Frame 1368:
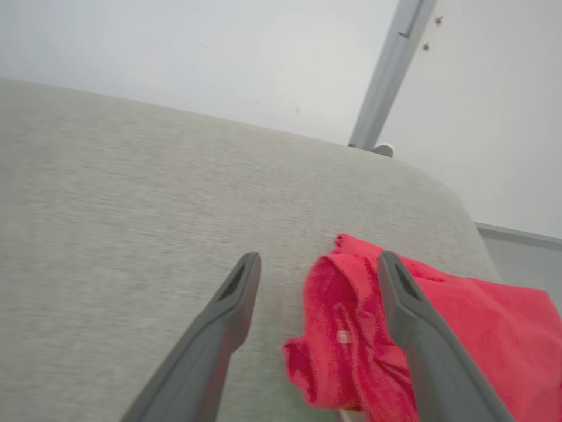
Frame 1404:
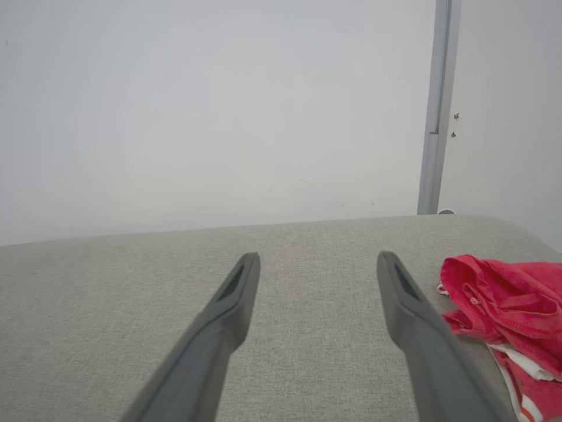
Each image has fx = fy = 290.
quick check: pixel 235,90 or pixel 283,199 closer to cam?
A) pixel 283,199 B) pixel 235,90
B
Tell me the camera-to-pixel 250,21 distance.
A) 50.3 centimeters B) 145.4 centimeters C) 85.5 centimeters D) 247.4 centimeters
A
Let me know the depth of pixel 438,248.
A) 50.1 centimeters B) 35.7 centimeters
B
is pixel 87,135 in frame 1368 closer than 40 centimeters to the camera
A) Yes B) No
A
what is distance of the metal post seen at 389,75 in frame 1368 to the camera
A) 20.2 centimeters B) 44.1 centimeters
B
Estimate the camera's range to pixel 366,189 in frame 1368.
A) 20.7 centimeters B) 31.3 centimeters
B
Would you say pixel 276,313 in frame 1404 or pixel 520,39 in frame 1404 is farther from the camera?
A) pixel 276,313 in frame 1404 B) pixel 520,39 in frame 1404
B
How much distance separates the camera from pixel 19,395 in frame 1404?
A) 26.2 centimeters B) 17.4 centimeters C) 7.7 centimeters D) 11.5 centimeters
A
